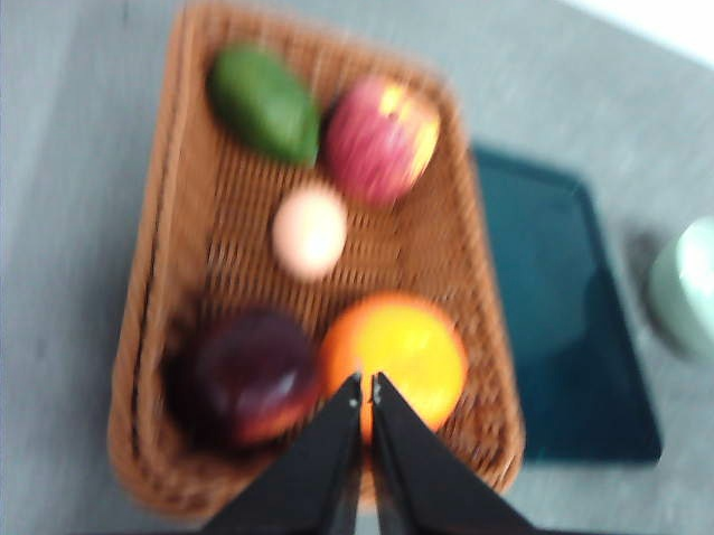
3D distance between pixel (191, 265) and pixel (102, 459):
4.0 in
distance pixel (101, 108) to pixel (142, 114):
0.9 in
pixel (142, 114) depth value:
13.2 in
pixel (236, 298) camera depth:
11.7 in
